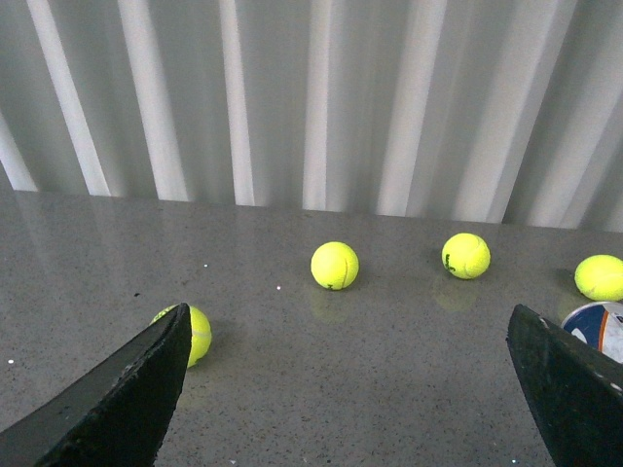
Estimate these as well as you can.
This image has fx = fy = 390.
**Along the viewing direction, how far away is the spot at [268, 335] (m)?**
0.477 m

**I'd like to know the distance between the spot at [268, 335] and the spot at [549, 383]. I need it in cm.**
41.5 cm

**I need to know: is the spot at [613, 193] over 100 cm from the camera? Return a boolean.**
false

